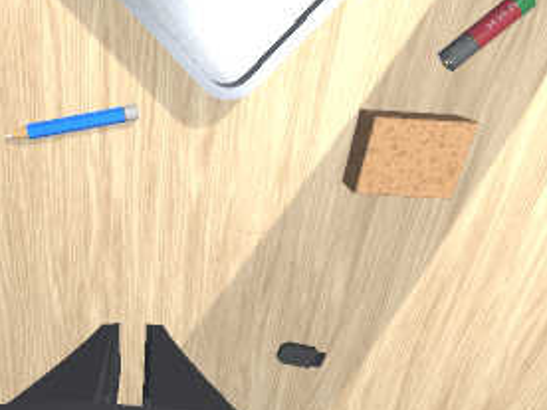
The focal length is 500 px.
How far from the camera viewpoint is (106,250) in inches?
14.11

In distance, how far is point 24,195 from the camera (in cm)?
33.2

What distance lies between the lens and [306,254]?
0.395 metres

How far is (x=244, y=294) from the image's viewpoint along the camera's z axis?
0.396 metres

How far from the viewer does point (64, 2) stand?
0.998 ft
